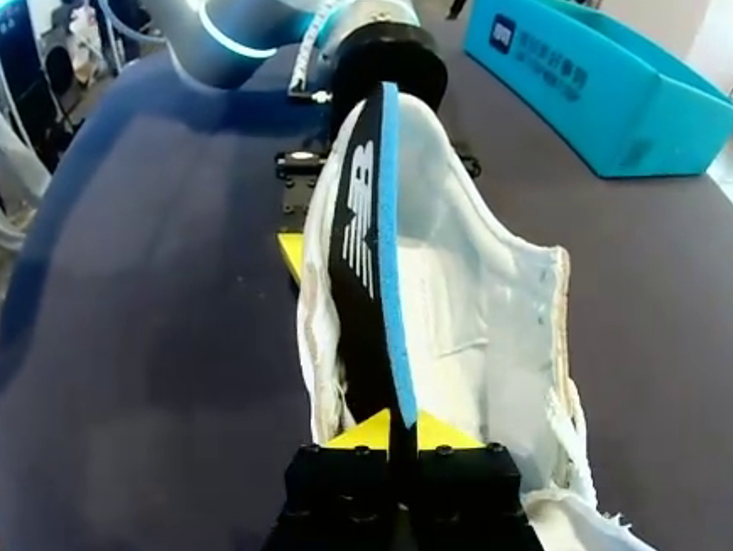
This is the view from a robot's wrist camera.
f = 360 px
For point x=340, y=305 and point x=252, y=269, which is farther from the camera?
point x=252, y=269
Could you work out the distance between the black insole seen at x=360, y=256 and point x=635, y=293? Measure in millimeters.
about 252 mm
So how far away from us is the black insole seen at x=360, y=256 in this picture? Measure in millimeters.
about 117 mm
